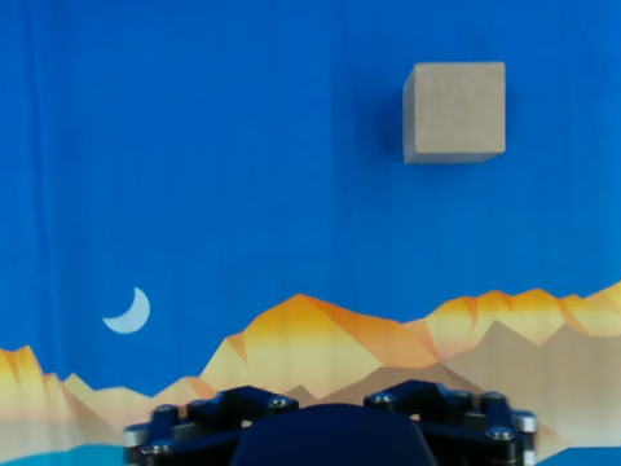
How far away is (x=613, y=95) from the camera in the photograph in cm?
44.2

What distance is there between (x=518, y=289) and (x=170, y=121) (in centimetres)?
29.7

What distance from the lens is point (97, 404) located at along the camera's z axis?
0.456 metres

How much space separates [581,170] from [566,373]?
15.7 centimetres

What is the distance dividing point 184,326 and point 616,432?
1.128 ft

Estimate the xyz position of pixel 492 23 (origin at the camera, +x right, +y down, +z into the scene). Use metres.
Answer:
(0.139, -0.159, 0.445)

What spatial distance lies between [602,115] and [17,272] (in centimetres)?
46.3

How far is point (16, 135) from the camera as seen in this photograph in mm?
458

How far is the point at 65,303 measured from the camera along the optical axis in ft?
1.498

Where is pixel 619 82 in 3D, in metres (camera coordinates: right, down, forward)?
(0.236, -0.115, 0.442)

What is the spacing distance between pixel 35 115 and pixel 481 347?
38.5 cm

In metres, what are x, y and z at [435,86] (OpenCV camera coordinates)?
(0.083, -0.098, 0.389)

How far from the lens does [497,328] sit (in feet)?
1.461

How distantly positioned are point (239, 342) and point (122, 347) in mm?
90

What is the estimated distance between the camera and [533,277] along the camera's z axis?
444 mm

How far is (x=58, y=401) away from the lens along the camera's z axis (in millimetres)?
457

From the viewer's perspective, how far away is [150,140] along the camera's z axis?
0.454m

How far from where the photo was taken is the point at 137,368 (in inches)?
17.91
